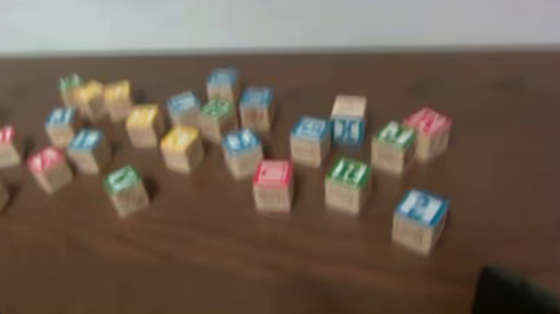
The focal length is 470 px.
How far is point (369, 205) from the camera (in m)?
0.390
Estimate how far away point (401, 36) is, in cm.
56.6
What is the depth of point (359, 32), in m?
0.578
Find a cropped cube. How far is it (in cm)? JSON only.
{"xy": [309, 136], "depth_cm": 42.4}
